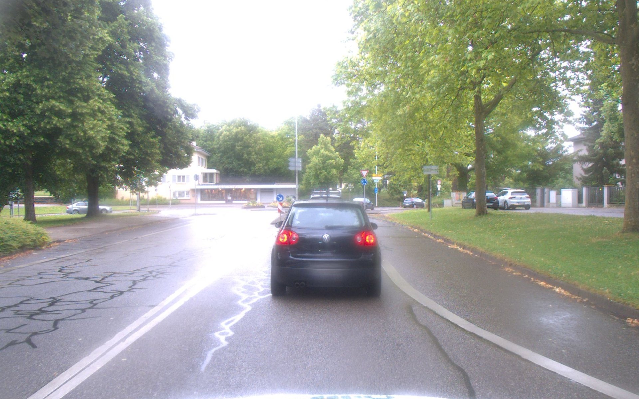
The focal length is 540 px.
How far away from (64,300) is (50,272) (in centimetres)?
373

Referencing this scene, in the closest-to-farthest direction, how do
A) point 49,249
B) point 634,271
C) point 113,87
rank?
point 634,271
point 49,249
point 113,87

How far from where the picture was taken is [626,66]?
14.5 meters

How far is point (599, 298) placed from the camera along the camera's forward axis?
8.47 metres

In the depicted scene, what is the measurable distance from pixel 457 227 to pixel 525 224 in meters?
2.88

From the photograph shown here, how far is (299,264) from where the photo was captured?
7.72 metres

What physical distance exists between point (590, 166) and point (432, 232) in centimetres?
3053

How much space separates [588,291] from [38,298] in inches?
350

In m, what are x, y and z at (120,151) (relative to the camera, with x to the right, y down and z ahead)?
(-11.55, -2.42, 30.47)

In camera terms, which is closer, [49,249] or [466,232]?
[49,249]

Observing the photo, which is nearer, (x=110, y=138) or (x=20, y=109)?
(x=20, y=109)

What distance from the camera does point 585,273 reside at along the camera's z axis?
9.91 m

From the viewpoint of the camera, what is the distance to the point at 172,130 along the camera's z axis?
129 ft

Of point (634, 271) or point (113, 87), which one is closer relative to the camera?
point (634, 271)

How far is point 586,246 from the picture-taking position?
43.3ft

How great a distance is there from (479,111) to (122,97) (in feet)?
71.6

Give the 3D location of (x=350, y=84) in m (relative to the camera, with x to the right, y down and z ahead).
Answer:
(1.26, -5.26, 26.60)

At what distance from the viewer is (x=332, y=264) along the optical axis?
25.2 ft

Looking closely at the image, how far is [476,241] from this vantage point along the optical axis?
55.7 ft

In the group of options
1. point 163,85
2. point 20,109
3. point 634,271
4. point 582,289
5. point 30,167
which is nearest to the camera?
point 582,289

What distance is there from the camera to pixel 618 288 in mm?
8299

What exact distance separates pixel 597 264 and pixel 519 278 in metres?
1.57

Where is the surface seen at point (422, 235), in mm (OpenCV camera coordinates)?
(4086, 1573, 22462)
